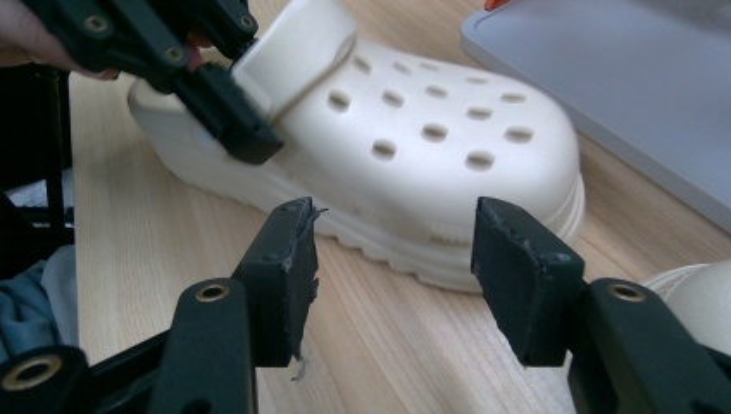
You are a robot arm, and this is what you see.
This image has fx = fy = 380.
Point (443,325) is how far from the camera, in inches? 6.7 in.
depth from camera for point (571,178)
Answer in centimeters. 14.6 cm.
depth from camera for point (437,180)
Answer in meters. 0.135 m.
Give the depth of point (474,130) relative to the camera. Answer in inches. 5.7 in.
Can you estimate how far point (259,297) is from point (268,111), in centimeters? 9.9 cm.
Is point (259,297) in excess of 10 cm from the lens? No.
